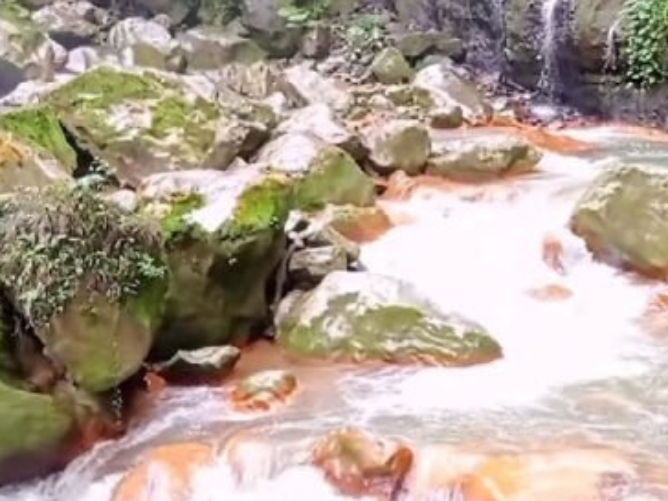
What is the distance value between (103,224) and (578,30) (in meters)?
8.32

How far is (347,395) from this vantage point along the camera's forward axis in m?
6.54

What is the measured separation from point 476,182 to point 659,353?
403cm

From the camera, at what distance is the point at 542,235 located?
8717 millimetres

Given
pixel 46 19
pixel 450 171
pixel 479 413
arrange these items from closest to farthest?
pixel 479 413 → pixel 450 171 → pixel 46 19

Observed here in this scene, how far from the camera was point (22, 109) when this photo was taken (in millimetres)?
9024

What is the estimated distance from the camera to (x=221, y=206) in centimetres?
712

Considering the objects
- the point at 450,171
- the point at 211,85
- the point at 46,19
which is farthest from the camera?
the point at 46,19

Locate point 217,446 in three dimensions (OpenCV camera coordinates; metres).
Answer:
(-0.53, 0.93, 5.99)

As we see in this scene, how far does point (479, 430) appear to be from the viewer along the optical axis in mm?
5865

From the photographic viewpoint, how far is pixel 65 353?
6.28 metres

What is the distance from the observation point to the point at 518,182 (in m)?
10.3

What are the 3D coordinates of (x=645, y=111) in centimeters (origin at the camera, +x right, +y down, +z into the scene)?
(334, -149, 1261)

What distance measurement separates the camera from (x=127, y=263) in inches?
250

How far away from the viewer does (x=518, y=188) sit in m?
10.1

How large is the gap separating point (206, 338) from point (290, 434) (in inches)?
50.4

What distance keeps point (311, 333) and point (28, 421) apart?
1748 millimetres

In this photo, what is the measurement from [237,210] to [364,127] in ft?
17.7

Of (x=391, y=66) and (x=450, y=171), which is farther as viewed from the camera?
(x=391, y=66)

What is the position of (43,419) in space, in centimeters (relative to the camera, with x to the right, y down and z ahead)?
(-133, 78, 605)

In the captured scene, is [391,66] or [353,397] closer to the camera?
[353,397]

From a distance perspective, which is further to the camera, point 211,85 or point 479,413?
point 211,85

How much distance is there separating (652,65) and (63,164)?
21.1 ft
